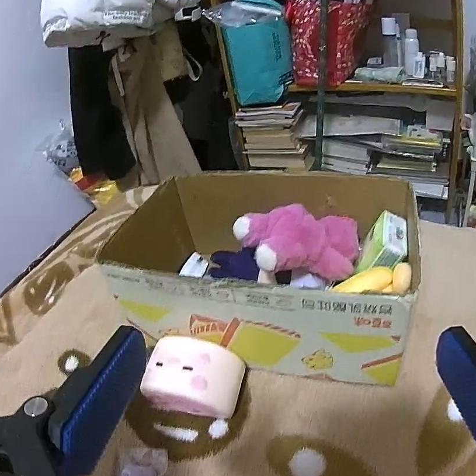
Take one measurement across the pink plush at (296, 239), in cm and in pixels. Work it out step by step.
True size ≈ 5.6 cm
Edge pixels: (290, 270), (303, 205)
Size in pixels = sqrt((303 - 290)^2 + (270 - 205)^2) = 66 px
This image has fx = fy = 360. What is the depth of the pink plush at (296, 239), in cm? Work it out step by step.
Depth = focal length * true size / size in pixels = 360 * 5.6 / 66 = 30.5 cm
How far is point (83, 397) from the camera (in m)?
0.068
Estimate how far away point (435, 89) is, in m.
0.849
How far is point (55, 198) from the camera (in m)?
1.126
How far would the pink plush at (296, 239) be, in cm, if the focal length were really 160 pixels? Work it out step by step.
Depth = focal length * true size / size in pixels = 160 * 5.6 / 66 = 13.6 cm
